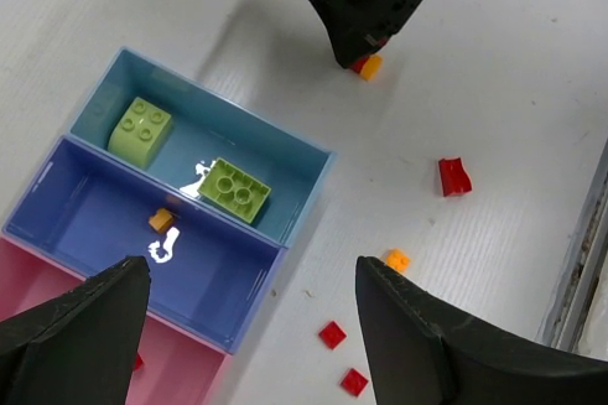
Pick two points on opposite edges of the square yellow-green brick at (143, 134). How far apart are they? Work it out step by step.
Actual size ≈ 3.6 cm
Endpoints: (118, 121), (161, 144)
Apparent size = √((161 - 118)² + (144 - 121)²) = 49 px
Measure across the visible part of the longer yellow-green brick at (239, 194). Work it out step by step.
Actual size ≈ 4.8 cm
Endpoints: (207, 175), (260, 207)
Apparent size = √((260 - 207)² + (207 - 175)²) = 62 px
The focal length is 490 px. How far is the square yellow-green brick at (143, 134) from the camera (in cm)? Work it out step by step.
Depth = focal length · actual size / apparent size = 490 · 3.6 / 49 = 36.0 cm
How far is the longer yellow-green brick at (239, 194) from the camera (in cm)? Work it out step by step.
Depth = focal length · actual size / apparent size = 490 · 4.8 / 62 = 37.9 cm
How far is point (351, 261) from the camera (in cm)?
38.8
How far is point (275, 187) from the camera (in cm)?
39.1
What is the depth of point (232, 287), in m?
0.373
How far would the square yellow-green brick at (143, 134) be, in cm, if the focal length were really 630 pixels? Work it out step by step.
Depth = focal length · actual size / apparent size = 630 · 3.6 / 49 = 46.3 cm
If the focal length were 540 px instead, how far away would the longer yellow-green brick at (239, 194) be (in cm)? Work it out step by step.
Depth = focal length · actual size / apparent size = 540 · 4.8 / 62 = 41.8 cm
